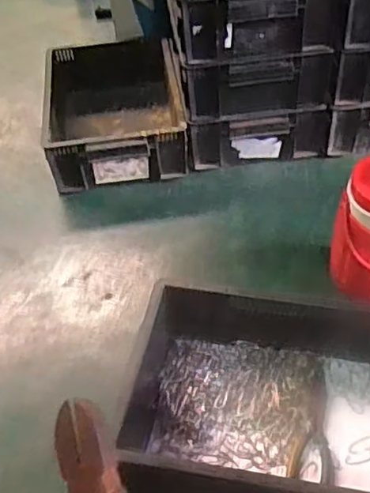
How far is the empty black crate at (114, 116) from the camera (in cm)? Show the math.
Endpoints: (113, 41), (113, 184)
Real size ≈ 28.4 cm
Size in pixels = 184 − 41 = 143 px
Focal length ≈ 580 px
Distance = focal length × real size ÷ size in pixels = 580 × 28.4 ÷ 143 = 115.2 cm
